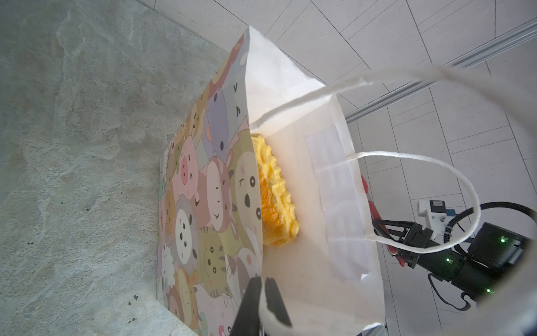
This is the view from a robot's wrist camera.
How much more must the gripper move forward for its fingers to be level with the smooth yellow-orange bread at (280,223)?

approximately 4.3 in

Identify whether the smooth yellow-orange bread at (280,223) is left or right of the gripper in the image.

right

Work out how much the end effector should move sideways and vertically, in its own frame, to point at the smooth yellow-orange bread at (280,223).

1.0 in right; 2.1 in down

